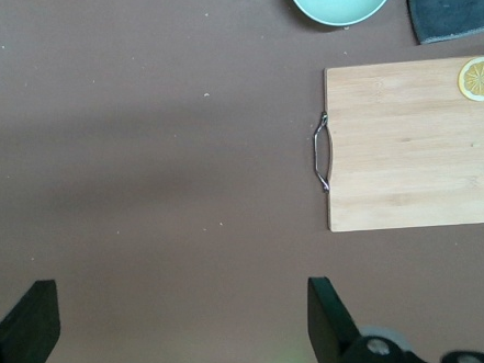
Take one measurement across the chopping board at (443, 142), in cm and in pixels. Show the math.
Physical size ≈ 23.7 cm
Endpoints: (441, 59), (446, 224)
Size in the image = √((446 − 441)² + (224 − 59)²) = 165 px
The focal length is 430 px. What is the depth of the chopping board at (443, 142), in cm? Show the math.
Distance from the camera = focal length × physical size ÷ size in the image = 430 × 23.7 ÷ 165 = 61.8 cm
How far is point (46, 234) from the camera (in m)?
0.64
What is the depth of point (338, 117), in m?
0.58
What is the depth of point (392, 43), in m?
0.57
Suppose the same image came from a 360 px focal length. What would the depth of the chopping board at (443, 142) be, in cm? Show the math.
Distance from the camera = focal length × physical size ÷ size in the image = 360 × 23.7 ÷ 165 = 51.7 cm
